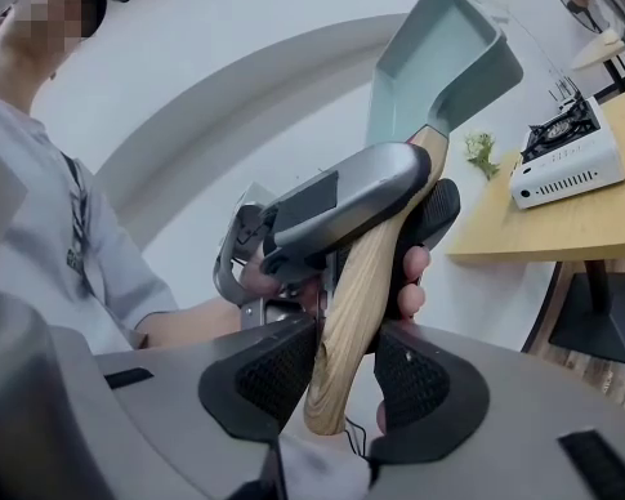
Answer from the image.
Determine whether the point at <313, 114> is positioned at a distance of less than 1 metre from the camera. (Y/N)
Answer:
Y
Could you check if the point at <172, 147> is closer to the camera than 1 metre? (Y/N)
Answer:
Y
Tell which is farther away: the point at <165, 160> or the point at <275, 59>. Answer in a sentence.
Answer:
The point at <165, 160> is deeper.
